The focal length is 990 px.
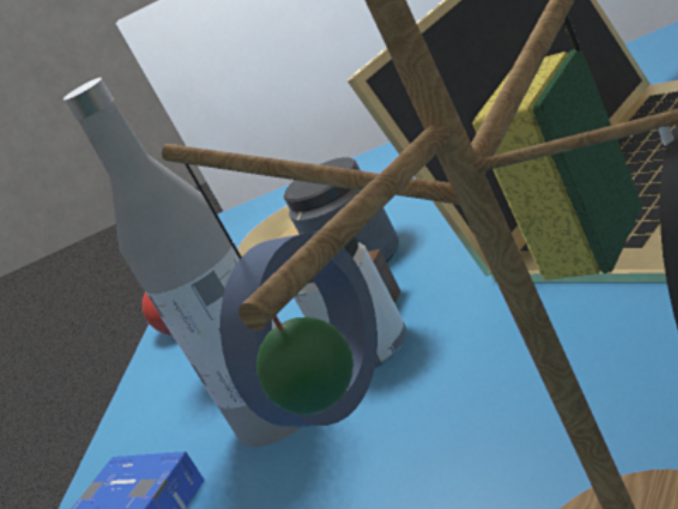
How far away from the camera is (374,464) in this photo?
27.01 inches

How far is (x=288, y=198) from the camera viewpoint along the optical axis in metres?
0.93

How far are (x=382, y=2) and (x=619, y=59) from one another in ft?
2.18

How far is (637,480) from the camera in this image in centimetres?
54.3

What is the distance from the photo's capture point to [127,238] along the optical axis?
705 millimetres

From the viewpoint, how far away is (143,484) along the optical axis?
2.429ft

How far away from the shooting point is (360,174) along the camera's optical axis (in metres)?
0.44

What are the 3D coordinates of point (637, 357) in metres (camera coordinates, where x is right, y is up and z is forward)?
(0.196, -0.068, 0.656)

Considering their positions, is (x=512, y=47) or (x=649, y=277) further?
(x=512, y=47)

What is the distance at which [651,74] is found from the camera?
105.3cm

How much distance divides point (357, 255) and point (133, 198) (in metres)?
0.18

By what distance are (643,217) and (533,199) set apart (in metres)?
0.31

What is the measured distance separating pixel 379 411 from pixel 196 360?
0.14 metres

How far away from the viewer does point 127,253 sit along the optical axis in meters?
0.71

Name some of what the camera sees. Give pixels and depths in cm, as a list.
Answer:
- ball (305, 365): 30.2 cm
- sponge (568, 188): 49.4 cm
- bottle (171, 253): 69.9 cm

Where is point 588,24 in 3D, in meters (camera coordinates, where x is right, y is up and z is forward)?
(0.242, 0.223, 0.963)
